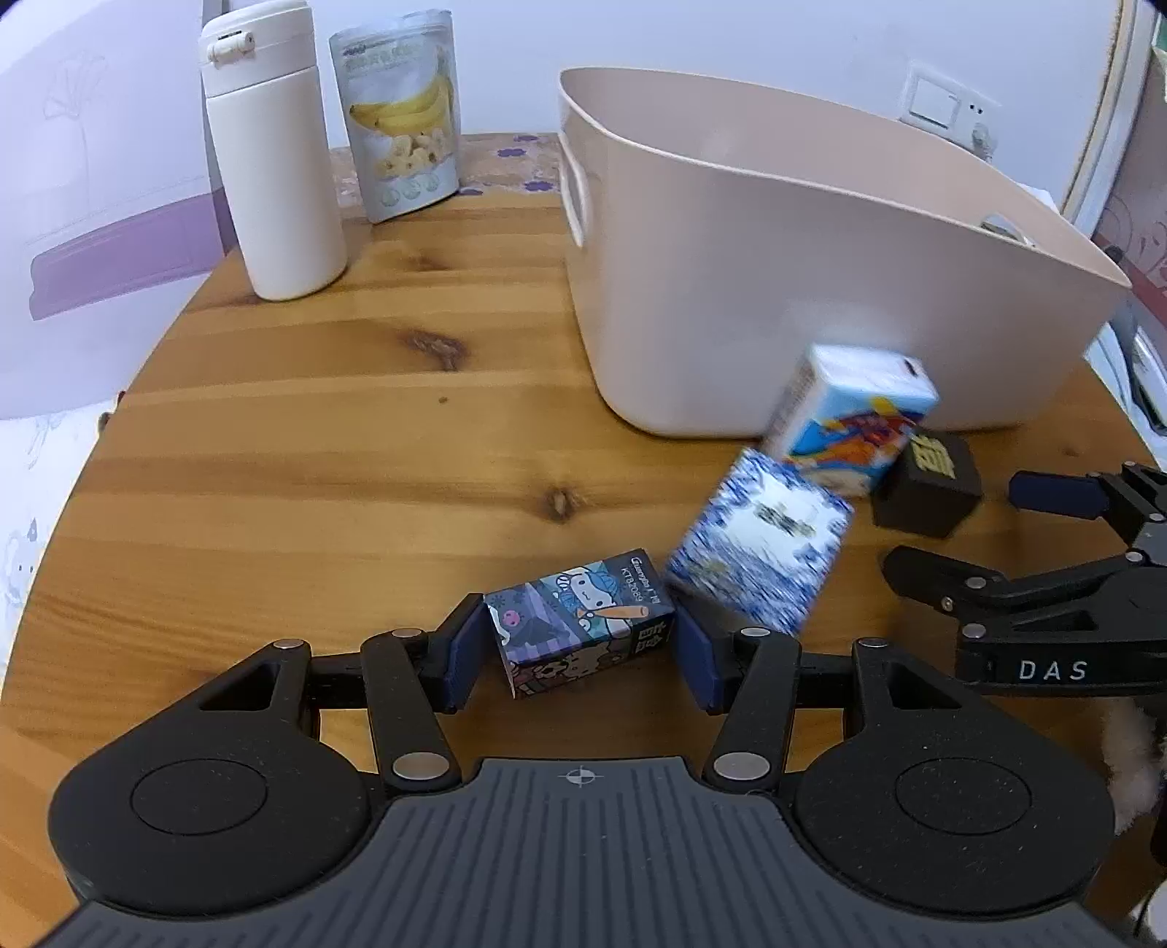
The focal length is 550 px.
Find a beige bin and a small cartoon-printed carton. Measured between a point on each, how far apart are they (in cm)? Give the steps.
Beige bin: pixel (803, 292), depth ≈ 14.9 cm
Small cartoon-printed carton: pixel (580, 629), depth ≈ 13.5 cm
Gap across the image ≈ 11.7 cm
Depth gap = 14.9 − 13.5 = 1.4 cm
Total distance = √(gap across the image² + depth gap²) = √(11.7² + 1.4²) = 11.8 cm
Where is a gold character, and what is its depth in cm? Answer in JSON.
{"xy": [933, 457], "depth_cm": 18.3}
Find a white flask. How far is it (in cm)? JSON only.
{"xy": [274, 154], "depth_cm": 21.0}
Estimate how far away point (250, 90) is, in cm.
17.6
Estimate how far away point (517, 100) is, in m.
0.480
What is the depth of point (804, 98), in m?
0.261
